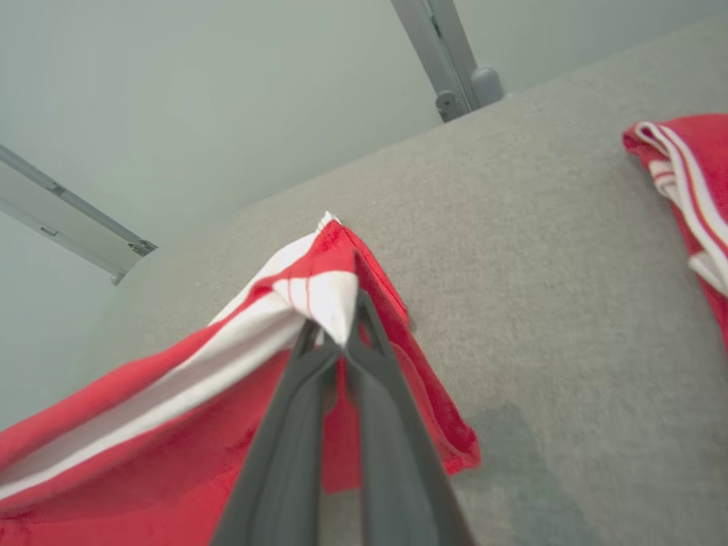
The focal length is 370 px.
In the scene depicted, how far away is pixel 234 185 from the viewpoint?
864 millimetres

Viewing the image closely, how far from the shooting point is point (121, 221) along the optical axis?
1.04 m

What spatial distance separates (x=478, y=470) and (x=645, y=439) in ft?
0.23

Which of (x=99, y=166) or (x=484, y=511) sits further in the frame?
(x=99, y=166)

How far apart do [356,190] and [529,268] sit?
0.631ft

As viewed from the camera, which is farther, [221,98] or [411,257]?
[221,98]

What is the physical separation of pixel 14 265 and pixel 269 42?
34.28 inches

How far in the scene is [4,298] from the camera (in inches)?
32.97

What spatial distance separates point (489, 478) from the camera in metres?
0.18

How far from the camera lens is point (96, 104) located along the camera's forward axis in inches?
28.19

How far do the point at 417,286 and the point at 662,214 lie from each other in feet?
0.45

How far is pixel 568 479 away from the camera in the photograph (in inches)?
6.46

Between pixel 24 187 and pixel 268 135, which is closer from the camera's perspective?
pixel 268 135

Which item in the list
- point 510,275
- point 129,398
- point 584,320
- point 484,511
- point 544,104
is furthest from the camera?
point 544,104

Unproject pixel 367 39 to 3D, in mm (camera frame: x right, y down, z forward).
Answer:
(5, -358, 571)

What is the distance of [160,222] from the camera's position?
1.02 meters

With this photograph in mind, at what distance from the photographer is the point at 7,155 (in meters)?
0.86

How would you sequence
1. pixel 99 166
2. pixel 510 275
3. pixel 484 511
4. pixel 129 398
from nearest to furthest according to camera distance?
pixel 129 398, pixel 484 511, pixel 510 275, pixel 99 166

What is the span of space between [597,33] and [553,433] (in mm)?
600

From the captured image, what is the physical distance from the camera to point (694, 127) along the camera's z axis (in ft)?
0.65

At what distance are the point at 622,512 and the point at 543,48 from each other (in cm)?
61.8

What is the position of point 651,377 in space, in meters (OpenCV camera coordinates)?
(0.123, 0.045, 0.169)

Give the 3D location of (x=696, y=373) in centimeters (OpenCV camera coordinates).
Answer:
(13.7, 4.2, 16.2)
